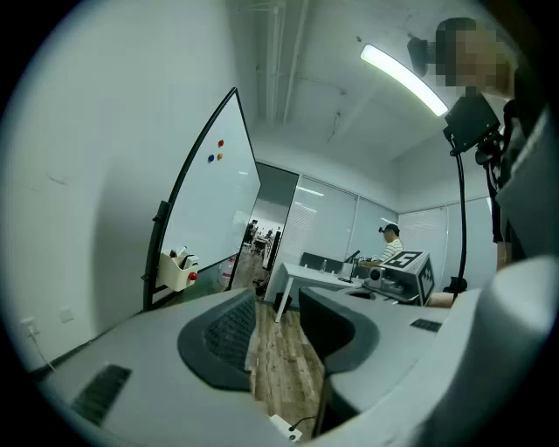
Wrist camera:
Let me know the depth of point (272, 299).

179.8 cm

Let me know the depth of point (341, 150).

205.6 cm

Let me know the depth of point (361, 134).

186.7 cm

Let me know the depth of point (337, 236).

193.2 cm

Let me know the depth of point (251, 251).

335.2 cm

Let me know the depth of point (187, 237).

41.5 cm

